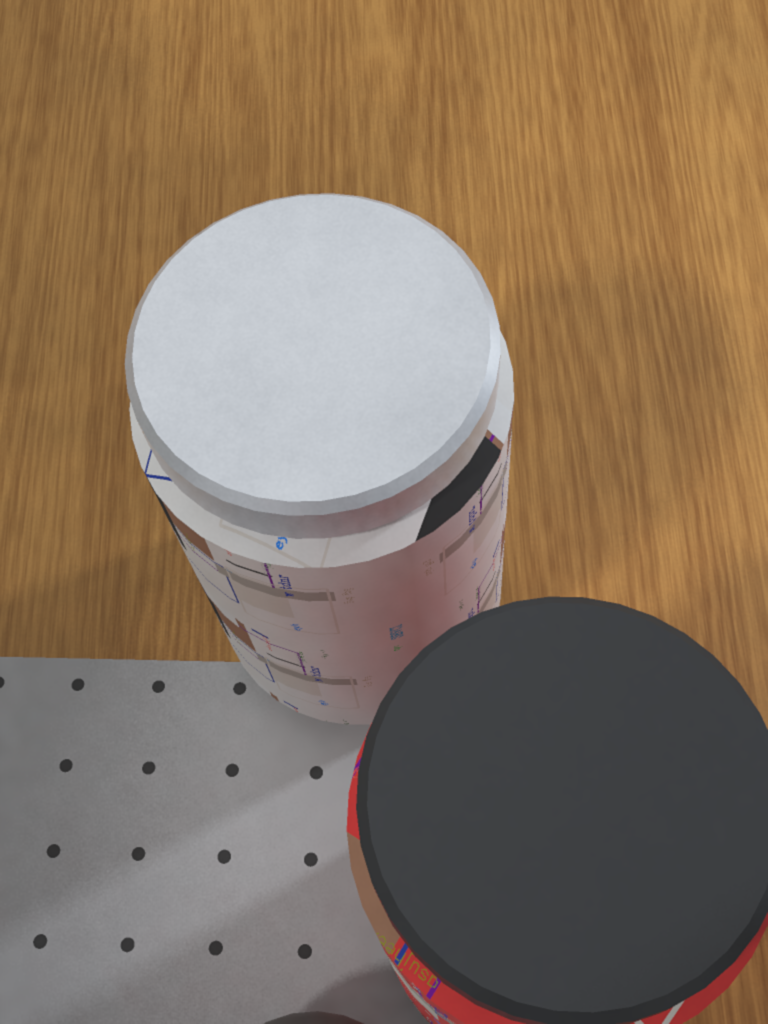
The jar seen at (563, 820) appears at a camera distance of 21.2 centimetres.
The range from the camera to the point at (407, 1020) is 33.6 centimetres.
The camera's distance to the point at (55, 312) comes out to 43.8 centimetres.
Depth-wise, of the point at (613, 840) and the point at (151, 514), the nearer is the point at (613, 840).
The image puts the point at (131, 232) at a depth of 45.0 centimetres.
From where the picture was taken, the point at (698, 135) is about 45.4 centimetres away.
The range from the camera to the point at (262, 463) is 24.6 centimetres.
